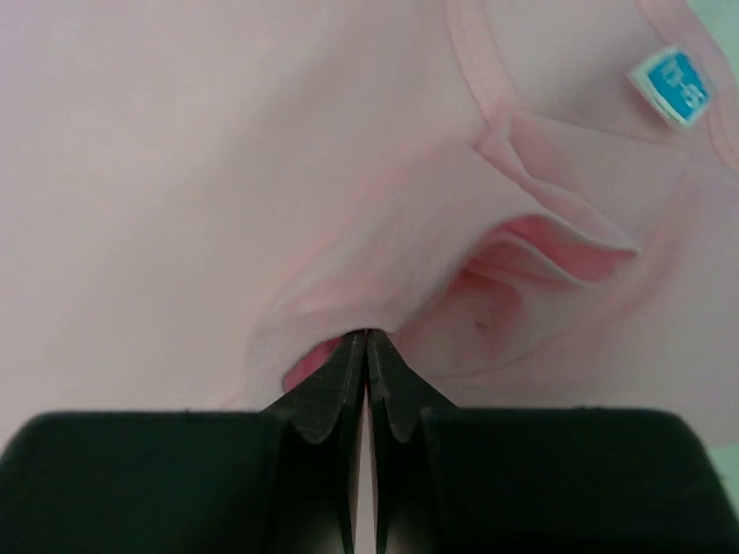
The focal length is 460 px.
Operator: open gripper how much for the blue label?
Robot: about 2.9 centimeters
